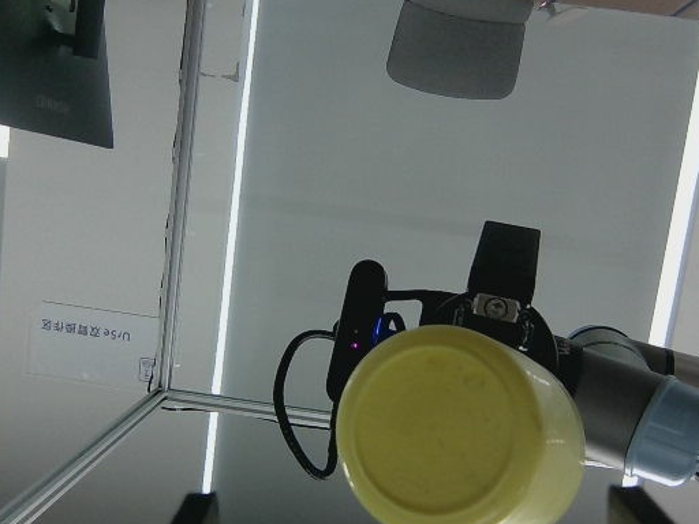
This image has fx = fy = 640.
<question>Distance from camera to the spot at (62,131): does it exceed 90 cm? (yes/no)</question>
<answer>yes</answer>
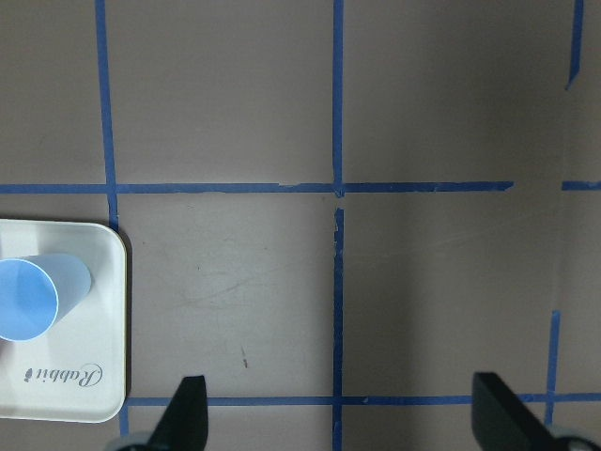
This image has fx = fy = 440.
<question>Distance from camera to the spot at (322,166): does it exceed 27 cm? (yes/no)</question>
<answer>yes</answer>
